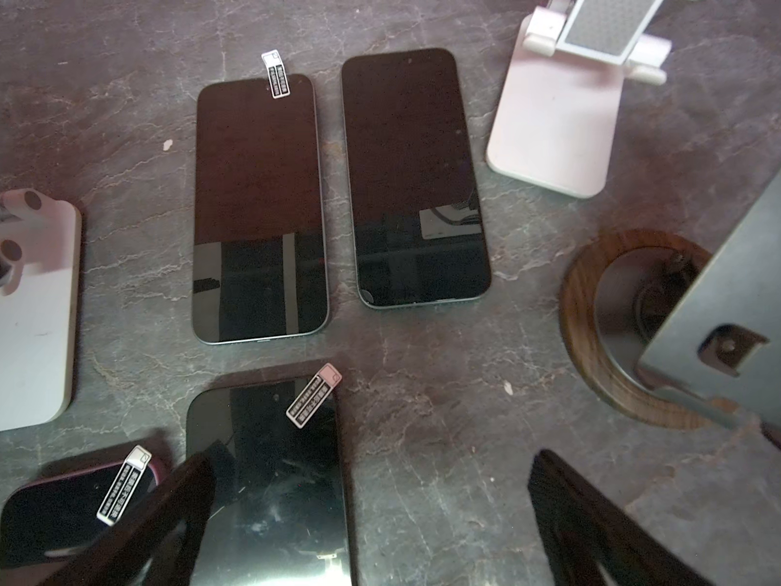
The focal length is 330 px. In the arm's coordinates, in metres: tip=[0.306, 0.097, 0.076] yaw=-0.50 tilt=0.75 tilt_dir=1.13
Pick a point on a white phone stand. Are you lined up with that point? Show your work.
White phone stand: at (1, 330)
Going straight down, the gripper lands at: (372, 437)
Gap right in the picture ≈ -0.186 m
Gap up in the picture ≈ 0.049 m
Picture right, in the arm's axes = (cos(yaw), sin(yaw)) = (cos(-0.50), sin(-0.50)) = (0.878, -0.479)
Picture up, in the arm's axes = (-sin(yaw), cos(yaw)) = (0.479, 0.878)
Move = gap right × picture right + gap up × picture up = -0.186 × (0.878, -0.479) + 0.049 × (0.479, 0.878) = (-0.140, 0.132) m
New position = tip + move = (0.306, 0.097) + (-0.140, 0.132) = (0.166, 0.229) m
Length of the move = √((-0.140)² + 0.132²) = 0.192 m
Lined up (within 0.02 m)? 0.192 ≥ 0.02, so no
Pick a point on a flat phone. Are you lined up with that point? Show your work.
Flat phone: at (269, 482)
Going straight down, the gripper lands at: (372, 437)
Gap right in the picture ≈ -0.047 m
Gap up in the picture ≈ -0.016 m
Picture right, in the arm's axes = (cos(yaw), sin(yaw)) = (cos(-0.50), sin(-0.50)) = (0.878, -0.479)
Picture up, in the arm's axes = (-sin(yaw), cos(yaw)) = (0.479, 0.878)
Move = gap right × picture right + gap up × picture up = -0.047 × (0.878, -0.479) + (-0.016) × (0.479, 0.878) = (-0.049, 0.008) m
New position = tip + move = (0.306, 0.097) + (-0.049, 0.008) = (0.257, 0.105) m
Length of the move = √((-0.049)² + 0.008²) = 0.050 m
Lined up (within 0.02 m)? 0.050 ≥ 0.02, so no
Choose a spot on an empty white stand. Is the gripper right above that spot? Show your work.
Empty white stand: at (559, 116)
Going straight down, the gripper lands at: (372, 437)
Gap right in the picture ≈ 0.110 m
Gap up in the picture ≈ 0.162 m
Picture right, in the arm's axes = (cos(yaw), sin(yaw)) = (cos(-0.50), sin(-0.50)) = (0.878, -0.479)
Picture up, in the arm's axes = (-sin(yaw), cos(yaw)) = (0.479, 0.878)
Move = gap right × picture right + gap up × picture up = 0.110 × (0.878, -0.479) + 0.162 × (0.479, 0.878) = (0.174, 0.090) m
New position = tip + move = (0.306, 0.097) + (0.174, 0.090) = (0.480, 0.187) m
Length of the move = √(0.174² + 0.090²) = 0.196 m
Lined up (within 0.02 m)? 0.196 ≥ 0.02, so no
